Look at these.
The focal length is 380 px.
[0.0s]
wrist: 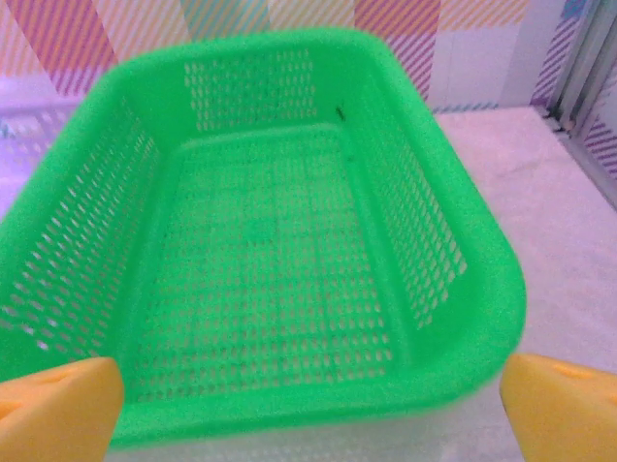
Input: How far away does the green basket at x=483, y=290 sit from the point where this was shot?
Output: 16.9 centimeters
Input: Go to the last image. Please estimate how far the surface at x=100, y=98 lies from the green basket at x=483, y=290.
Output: 32.8 centimeters
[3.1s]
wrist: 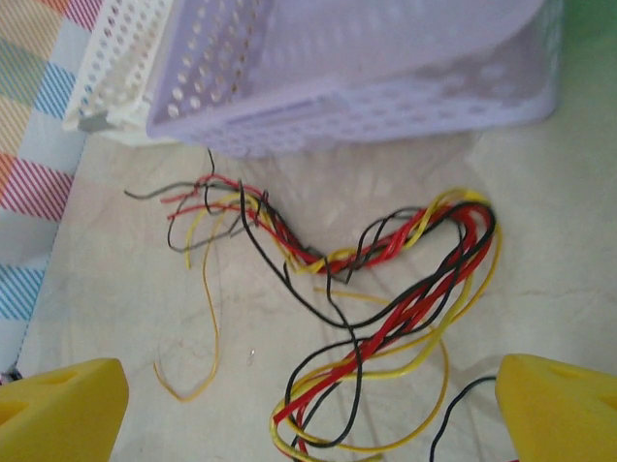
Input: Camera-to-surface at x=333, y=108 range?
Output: 18.7 centimeters
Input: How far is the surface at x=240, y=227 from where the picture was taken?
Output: 31.1 centimeters
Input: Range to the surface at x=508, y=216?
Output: 18.2 centimeters
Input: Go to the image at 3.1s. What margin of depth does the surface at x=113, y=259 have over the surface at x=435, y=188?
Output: 24.3 centimeters
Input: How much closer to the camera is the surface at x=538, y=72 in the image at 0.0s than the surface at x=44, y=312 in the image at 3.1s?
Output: 12.4 centimeters
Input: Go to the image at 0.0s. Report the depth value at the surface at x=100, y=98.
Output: 32.1 centimeters
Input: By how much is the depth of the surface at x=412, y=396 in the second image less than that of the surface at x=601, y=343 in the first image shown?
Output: 4.9 centimeters
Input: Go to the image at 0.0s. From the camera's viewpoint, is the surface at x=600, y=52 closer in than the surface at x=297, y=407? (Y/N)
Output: N
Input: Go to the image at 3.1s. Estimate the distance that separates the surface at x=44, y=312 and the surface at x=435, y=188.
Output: 60.5 centimeters
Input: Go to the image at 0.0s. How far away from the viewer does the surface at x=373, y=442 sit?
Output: 21.0 centimeters
